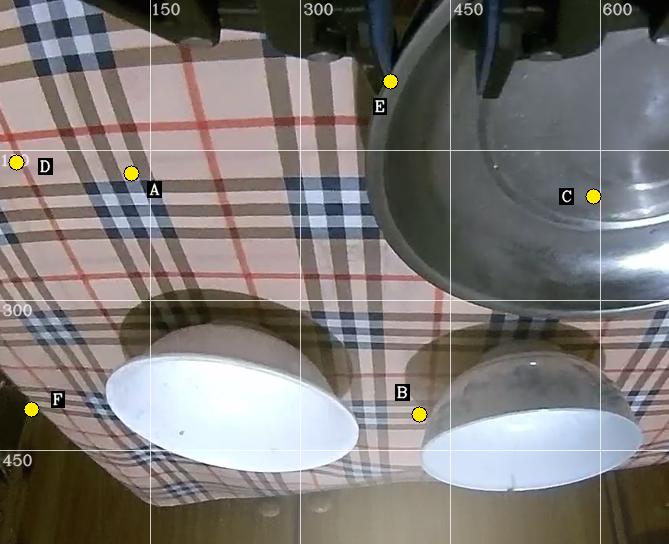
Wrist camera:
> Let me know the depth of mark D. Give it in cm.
25.5
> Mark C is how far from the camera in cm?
21.1
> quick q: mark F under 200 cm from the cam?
yes
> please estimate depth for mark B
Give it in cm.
42.0
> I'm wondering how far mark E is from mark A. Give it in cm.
16.3
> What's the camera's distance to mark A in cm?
25.8
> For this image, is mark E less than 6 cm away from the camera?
no
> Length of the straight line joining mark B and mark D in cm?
31.6
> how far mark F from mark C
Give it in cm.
83.1
